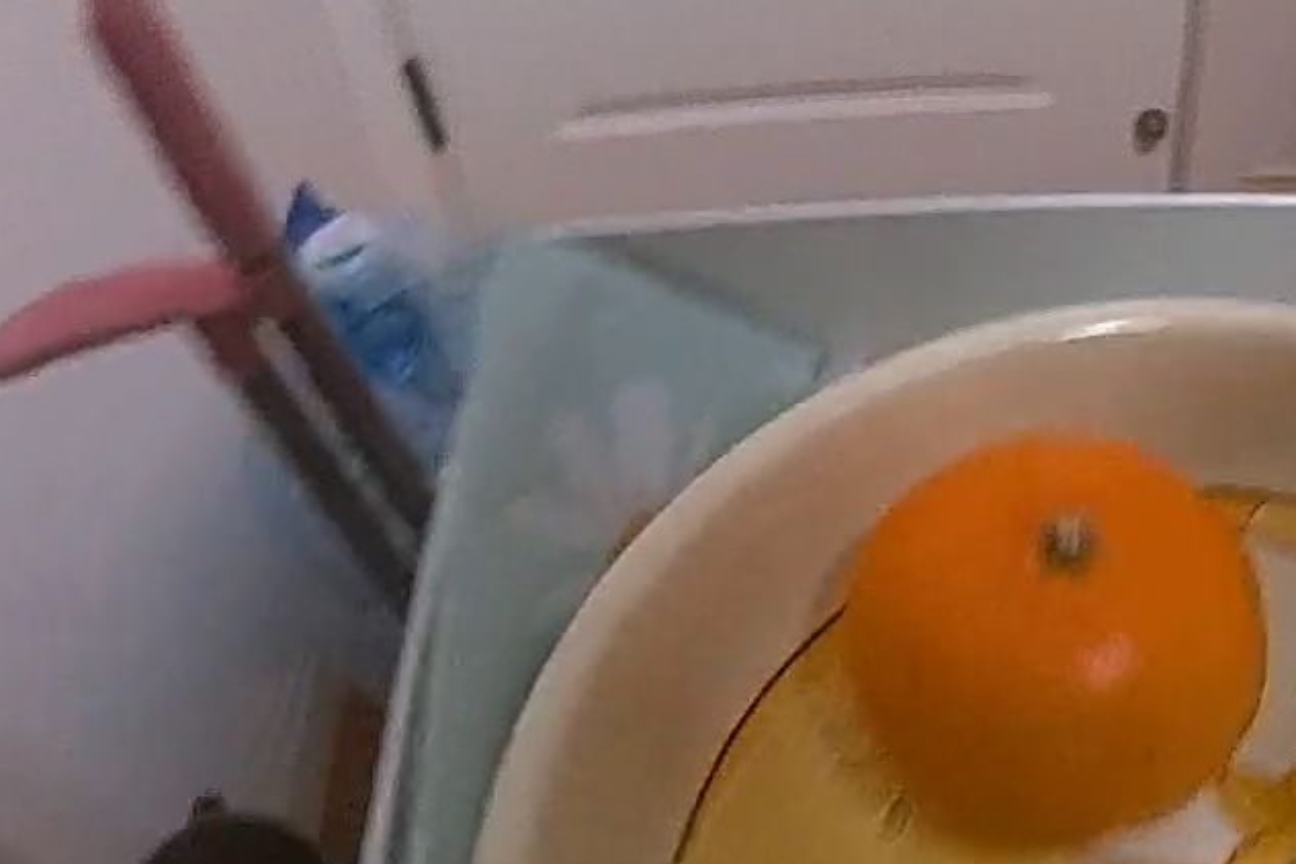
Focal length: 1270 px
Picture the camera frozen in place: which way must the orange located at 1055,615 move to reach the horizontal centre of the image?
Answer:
Left
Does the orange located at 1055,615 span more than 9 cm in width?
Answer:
No
